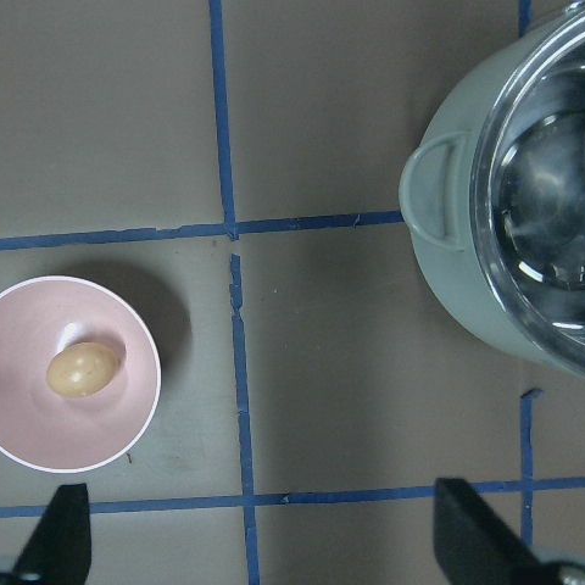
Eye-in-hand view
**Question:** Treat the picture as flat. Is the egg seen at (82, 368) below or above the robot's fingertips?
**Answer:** above

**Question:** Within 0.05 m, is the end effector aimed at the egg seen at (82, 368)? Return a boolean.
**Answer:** false

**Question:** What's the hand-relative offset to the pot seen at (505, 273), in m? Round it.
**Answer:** right by 0.16 m, then up by 0.05 m, then forward by 0.18 m

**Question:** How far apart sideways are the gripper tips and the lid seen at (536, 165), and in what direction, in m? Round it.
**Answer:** right by 0.22 m

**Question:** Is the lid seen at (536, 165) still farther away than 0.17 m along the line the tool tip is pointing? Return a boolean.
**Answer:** true

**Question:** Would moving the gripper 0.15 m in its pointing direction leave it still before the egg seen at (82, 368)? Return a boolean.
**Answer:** true

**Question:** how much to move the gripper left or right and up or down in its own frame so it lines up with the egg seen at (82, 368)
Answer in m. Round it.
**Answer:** left by 0.12 m, then down by 0.03 m

